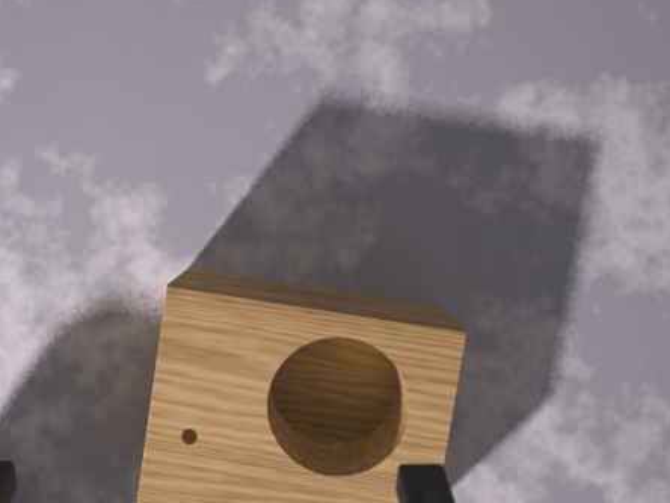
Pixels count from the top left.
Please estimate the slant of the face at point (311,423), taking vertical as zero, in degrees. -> roughly 90°
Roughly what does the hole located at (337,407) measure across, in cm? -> roughly 5 cm
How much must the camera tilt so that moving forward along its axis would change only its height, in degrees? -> roughly 6°
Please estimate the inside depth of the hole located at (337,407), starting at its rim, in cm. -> roughly 3 cm
